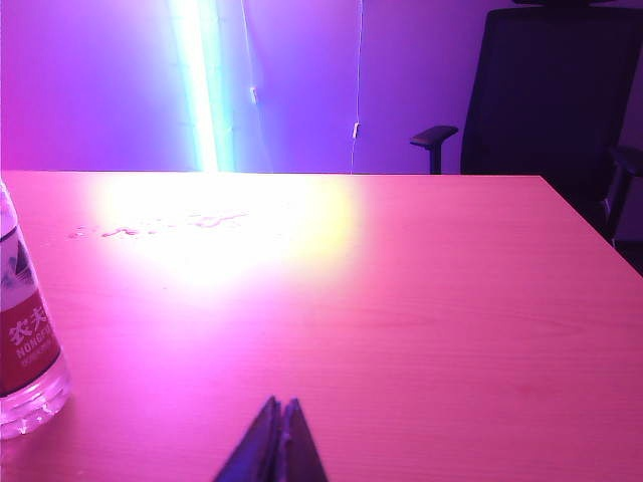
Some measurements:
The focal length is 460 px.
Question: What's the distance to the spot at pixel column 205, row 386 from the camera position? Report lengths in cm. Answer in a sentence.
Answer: Seen from the camera, the spot at pixel column 205, row 386 lies at a depth of 32.7 centimetres.

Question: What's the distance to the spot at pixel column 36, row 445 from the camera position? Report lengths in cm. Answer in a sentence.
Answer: Seen from the camera, the spot at pixel column 36, row 445 lies at a depth of 28.2 centimetres.

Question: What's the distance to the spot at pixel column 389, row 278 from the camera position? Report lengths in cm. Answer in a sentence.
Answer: Seen from the camera, the spot at pixel column 389, row 278 lies at a depth of 45.7 centimetres.

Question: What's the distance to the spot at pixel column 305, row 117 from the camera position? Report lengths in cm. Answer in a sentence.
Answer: Seen from the camera, the spot at pixel column 305, row 117 lies at a depth of 177.4 centimetres.

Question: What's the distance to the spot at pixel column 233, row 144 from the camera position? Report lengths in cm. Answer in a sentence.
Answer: Seen from the camera, the spot at pixel column 233, row 144 lies at a depth of 182.1 centimetres.

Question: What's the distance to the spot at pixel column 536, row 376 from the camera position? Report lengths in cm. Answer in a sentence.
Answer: Seen from the camera, the spot at pixel column 536, row 376 lies at a depth of 33.4 centimetres.

